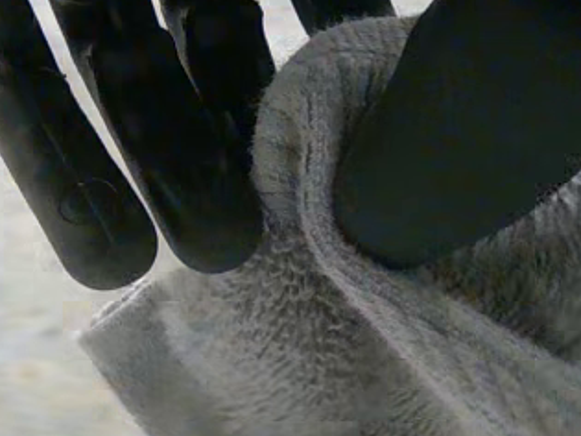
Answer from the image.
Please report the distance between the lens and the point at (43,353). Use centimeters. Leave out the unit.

61.9

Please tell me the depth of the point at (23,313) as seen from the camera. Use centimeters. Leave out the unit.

62.5

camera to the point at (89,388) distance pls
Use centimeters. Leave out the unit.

61.9

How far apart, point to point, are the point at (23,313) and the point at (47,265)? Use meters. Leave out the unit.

0.047

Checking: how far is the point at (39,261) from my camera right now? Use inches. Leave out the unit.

25.3

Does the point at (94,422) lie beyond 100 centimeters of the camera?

no

